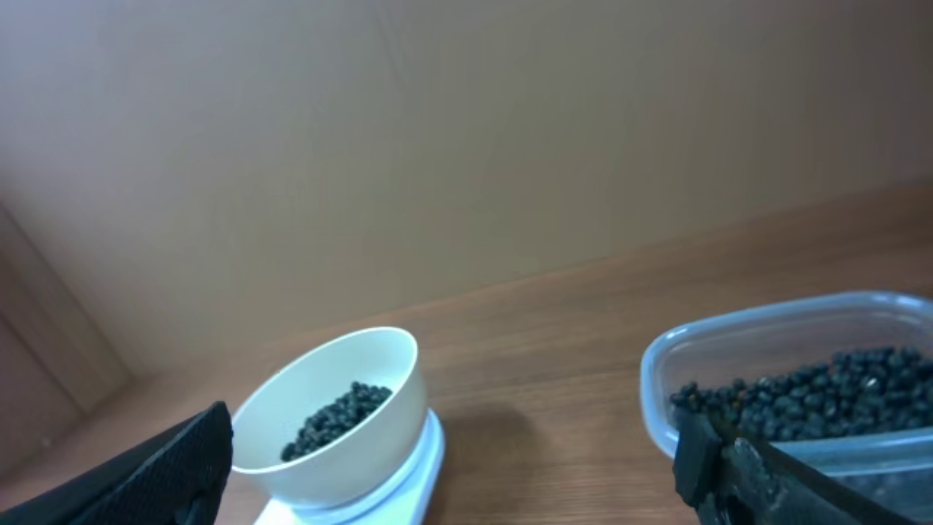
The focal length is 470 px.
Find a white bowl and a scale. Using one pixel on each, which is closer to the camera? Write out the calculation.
White bowl: pixel (315, 481), depth ≈ 31.1 cm
Scale: pixel (394, 503), depth ≈ 34.6 cm
Depths: 31.1 < 34.6
Closer: white bowl
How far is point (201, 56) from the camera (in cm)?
63.5
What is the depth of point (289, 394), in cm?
43.2
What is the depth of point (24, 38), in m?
0.69
